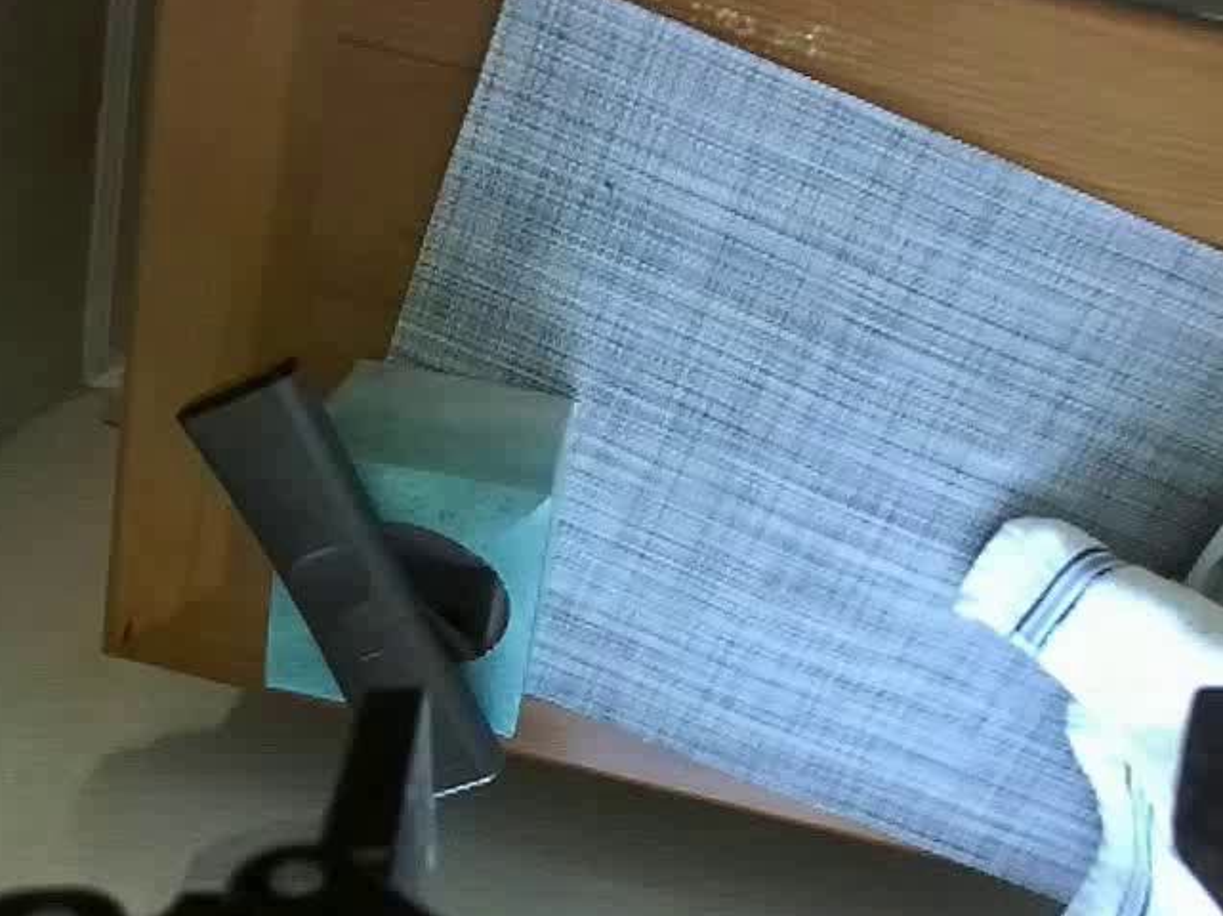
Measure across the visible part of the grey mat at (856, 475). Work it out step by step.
Physical size: about 33.2 cm
Endpoints: (731, 775), (990, 157)
Size in pixels = sqrt((990 - 731)^2 + (775 - 157)^2) = 670 px
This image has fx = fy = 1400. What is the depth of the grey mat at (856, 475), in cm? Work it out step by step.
Distance = focal length * physical size / size in pixels = 1400 * 33.2 / 670 = 69.4 cm
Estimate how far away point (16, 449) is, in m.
1.07
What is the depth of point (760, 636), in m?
0.71
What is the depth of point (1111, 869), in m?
0.69
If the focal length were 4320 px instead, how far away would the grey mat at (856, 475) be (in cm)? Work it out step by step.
Distance = focal length * physical size / size in pixels = 4320 * 33.2 / 670 = 214.1 cm
